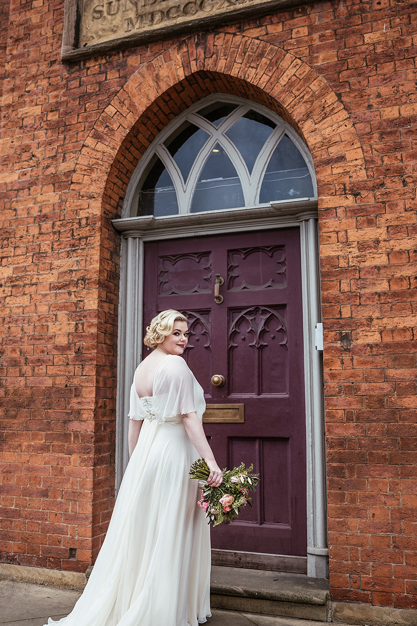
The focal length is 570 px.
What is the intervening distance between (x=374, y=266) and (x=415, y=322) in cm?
47

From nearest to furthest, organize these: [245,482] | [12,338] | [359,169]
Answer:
[245,482] < [359,169] < [12,338]

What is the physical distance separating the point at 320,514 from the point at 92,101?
387 cm

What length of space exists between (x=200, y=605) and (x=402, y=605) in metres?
1.26

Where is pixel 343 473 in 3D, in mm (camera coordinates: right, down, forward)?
(890, 1060, 3784)

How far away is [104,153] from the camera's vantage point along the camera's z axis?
15.8 feet

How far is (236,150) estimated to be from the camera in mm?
4868

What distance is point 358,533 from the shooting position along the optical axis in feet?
12.2

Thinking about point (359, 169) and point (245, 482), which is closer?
point (245, 482)

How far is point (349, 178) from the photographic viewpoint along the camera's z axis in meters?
4.02

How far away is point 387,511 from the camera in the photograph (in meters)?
3.66

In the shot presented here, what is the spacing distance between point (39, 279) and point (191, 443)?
2.15 m

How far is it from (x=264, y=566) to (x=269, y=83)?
3695mm

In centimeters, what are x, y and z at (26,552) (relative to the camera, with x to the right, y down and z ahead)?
(-147, 193, 455)

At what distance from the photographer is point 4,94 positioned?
531 cm

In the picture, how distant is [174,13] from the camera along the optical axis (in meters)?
4.76

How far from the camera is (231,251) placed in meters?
4.79

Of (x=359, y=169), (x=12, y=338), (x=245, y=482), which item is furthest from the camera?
(x=12, y=338)

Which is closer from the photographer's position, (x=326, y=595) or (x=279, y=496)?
(x=326, y=595)

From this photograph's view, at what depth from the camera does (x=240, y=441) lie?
456cm

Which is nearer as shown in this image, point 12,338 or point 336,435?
point 336,435

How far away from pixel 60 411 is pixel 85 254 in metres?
1.32

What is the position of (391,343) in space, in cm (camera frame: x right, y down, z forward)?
(122, 20, 379)
